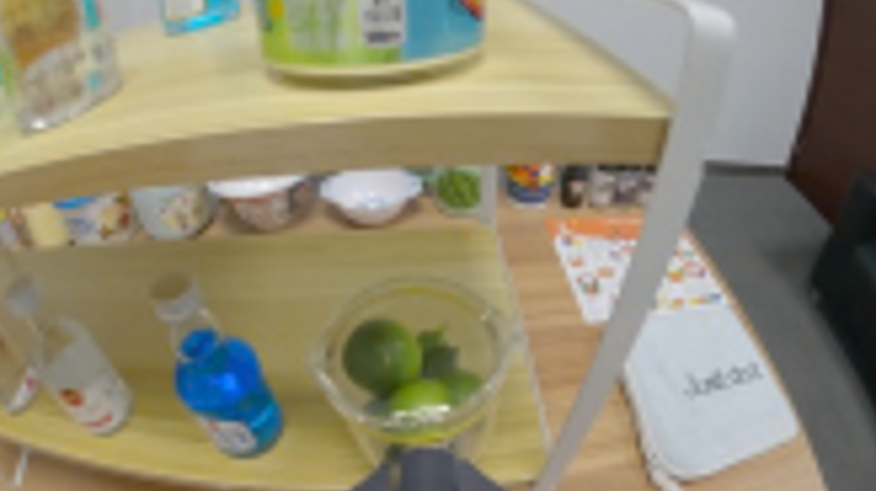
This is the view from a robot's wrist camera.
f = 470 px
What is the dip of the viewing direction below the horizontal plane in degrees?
About 39°.
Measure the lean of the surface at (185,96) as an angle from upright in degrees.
About 90°.
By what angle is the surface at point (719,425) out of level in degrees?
About 2°.
